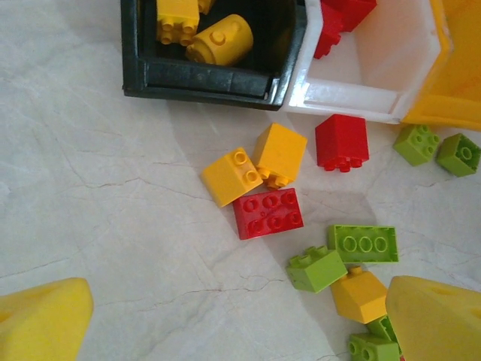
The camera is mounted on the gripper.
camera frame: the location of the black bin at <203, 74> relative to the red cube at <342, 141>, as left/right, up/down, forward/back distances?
left 11.2 centimetres, up 4.3 centimetres, back 3.4 centimetres
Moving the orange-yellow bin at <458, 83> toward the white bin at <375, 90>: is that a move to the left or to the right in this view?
left
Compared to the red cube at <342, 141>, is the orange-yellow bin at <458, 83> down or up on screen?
up
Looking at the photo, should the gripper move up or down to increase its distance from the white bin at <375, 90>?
down
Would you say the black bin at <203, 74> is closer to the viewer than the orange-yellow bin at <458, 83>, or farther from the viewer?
closer
